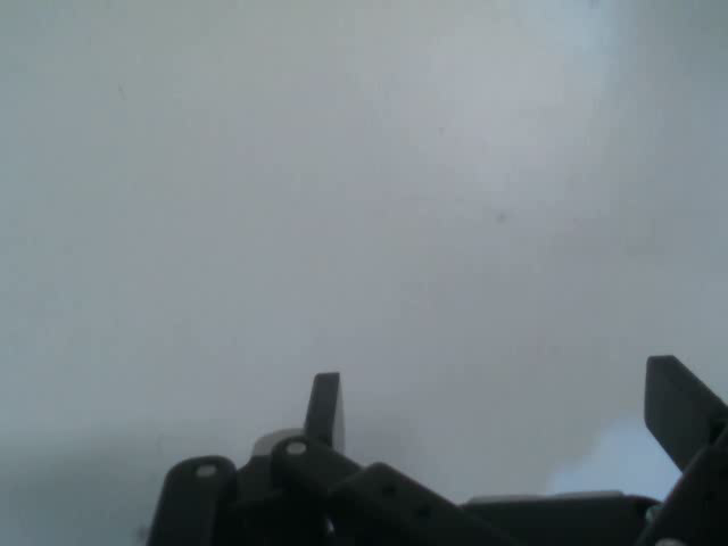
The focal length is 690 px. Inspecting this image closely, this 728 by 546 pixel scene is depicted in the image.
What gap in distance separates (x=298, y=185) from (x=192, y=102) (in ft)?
0.20

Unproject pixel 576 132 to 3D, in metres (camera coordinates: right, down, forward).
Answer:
(0.105, -0.070, 0.345)

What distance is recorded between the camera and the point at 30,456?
31.8 cm

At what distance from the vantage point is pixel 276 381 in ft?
1.08

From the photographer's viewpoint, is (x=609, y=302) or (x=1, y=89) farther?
(x=609, y=302)

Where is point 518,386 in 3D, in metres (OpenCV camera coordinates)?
(0.077, 0.057, 0.345)

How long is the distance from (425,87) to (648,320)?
16.3 cm

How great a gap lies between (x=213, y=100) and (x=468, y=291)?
0.15 metres

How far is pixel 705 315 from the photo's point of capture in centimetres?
35.7

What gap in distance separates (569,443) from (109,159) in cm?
26.2

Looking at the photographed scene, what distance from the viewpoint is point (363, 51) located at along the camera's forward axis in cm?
33.0

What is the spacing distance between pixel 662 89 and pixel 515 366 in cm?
15.8

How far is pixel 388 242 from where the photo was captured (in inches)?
13.19

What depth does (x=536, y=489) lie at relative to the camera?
34.8cm

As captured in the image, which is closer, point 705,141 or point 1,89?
point 1,89

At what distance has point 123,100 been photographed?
1.042 ft

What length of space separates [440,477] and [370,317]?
0.09 meters

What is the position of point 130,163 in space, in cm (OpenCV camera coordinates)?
(-10.8, -5.0, 31.9)

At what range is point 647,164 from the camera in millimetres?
350

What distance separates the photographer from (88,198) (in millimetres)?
317
